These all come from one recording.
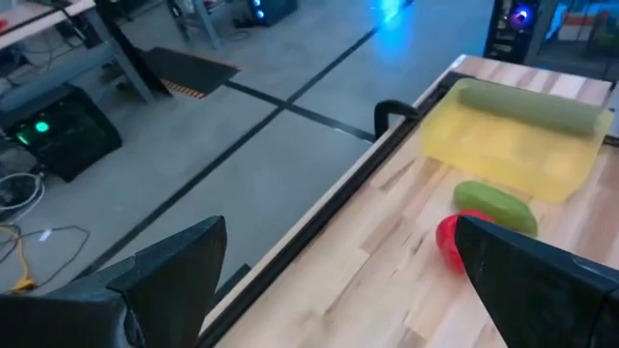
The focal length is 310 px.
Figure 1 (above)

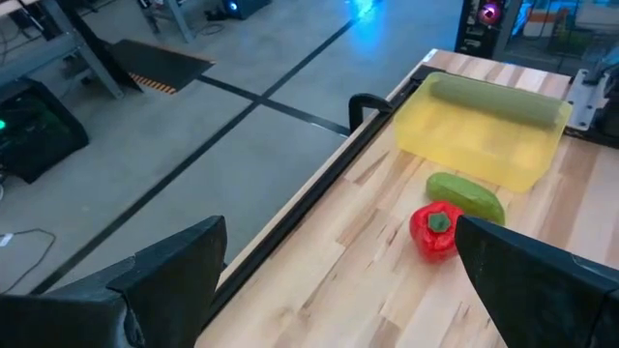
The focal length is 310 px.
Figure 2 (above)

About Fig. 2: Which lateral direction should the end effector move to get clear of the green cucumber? left
